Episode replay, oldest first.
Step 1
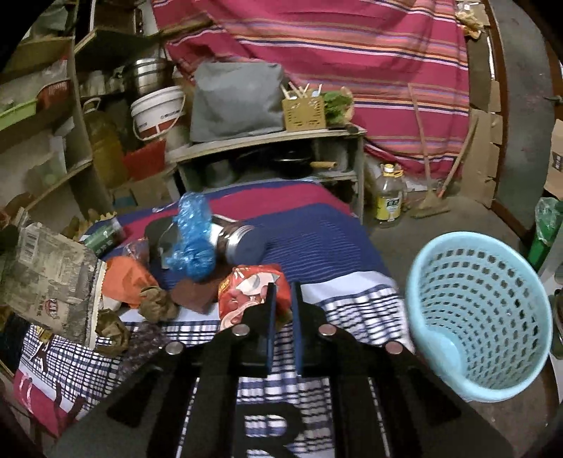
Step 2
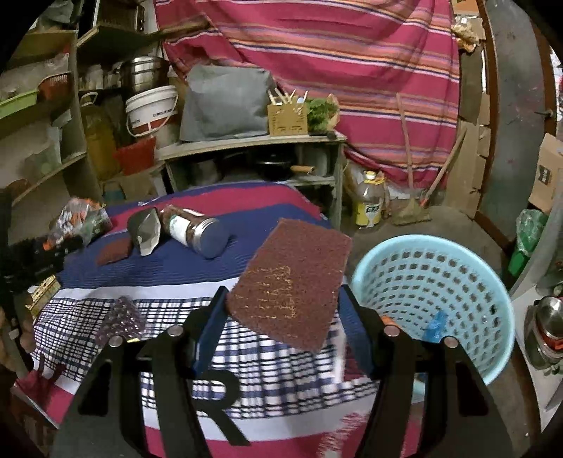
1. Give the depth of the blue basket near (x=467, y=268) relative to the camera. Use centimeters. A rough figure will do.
25 cm
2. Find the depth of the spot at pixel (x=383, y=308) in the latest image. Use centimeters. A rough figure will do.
36 cm
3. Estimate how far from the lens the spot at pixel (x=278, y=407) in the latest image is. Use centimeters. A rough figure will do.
14 cm
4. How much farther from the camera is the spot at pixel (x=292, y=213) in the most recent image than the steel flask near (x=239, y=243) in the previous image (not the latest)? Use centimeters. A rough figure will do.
13 cm
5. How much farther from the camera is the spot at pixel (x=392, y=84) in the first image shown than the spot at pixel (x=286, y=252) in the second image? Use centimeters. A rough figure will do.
79 cm
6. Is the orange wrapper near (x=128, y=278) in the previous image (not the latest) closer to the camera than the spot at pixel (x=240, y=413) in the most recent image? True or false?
false
